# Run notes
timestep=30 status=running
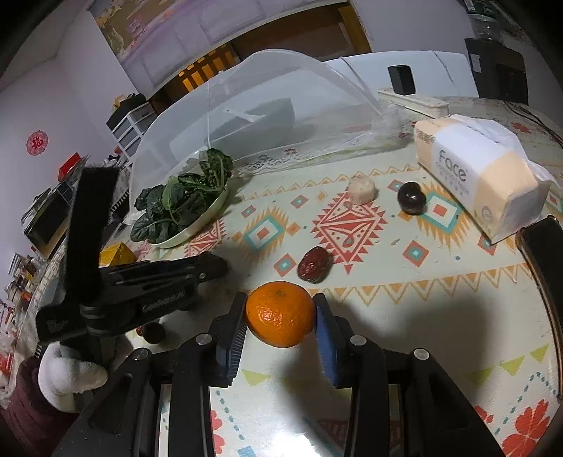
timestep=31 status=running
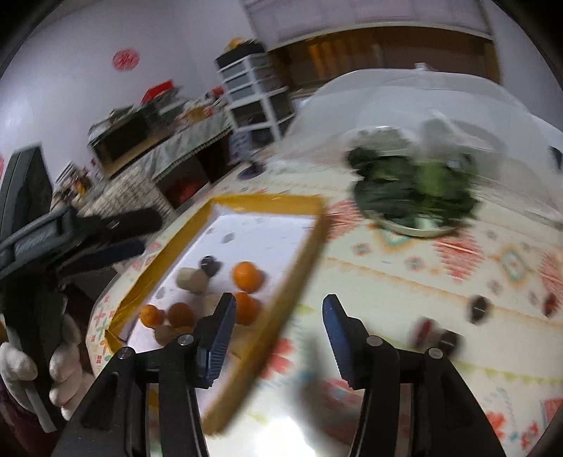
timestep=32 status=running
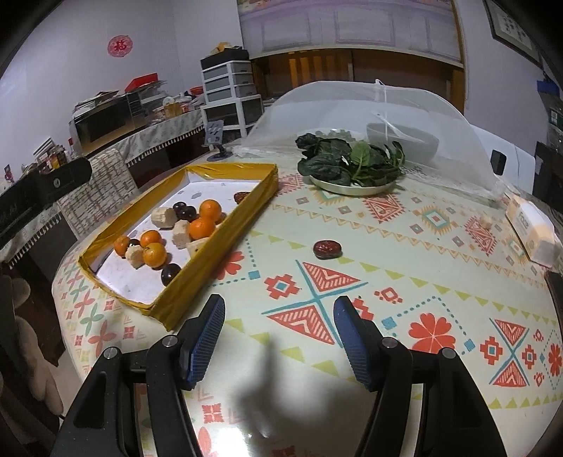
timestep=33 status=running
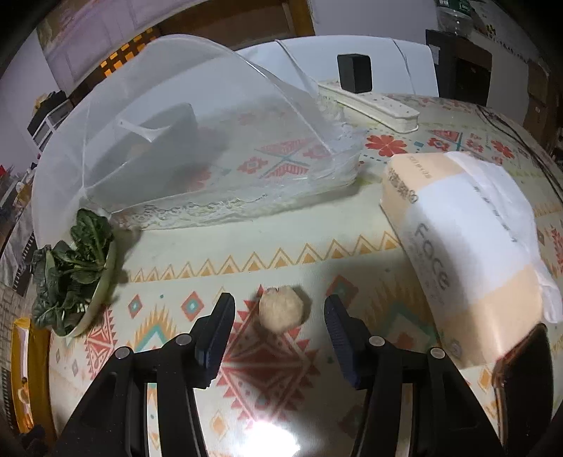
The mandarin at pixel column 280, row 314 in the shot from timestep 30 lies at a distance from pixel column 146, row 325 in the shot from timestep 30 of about 168 millimetres.
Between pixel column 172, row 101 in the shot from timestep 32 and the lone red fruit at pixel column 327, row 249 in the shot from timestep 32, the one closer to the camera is the lone red fruit at pixel column 327, row 249 in the shot from timestep 32.
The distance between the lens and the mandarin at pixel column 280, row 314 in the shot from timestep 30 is 96 millimetres.
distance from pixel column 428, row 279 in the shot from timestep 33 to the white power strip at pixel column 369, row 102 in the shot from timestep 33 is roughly 262 millimetres
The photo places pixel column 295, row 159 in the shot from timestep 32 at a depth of 491 millimetres.
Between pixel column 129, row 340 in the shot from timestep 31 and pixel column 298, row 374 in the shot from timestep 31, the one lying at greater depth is pixel column 129, row 340 in the shot from timestep 31.
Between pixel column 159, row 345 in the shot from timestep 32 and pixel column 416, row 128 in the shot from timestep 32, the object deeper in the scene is pixel column 416, row 128 in the shot from timestep 32.
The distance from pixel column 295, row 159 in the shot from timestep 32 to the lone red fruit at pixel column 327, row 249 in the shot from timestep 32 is 330 millimetres.
